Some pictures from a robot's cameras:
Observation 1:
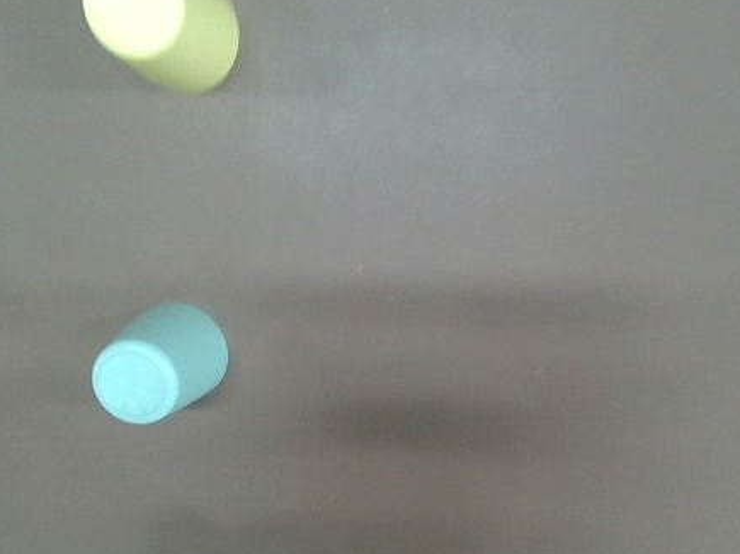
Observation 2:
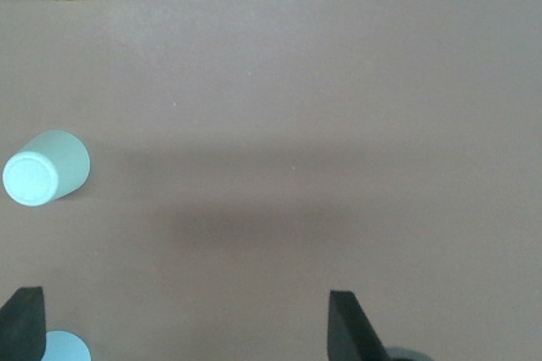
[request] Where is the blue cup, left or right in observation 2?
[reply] left
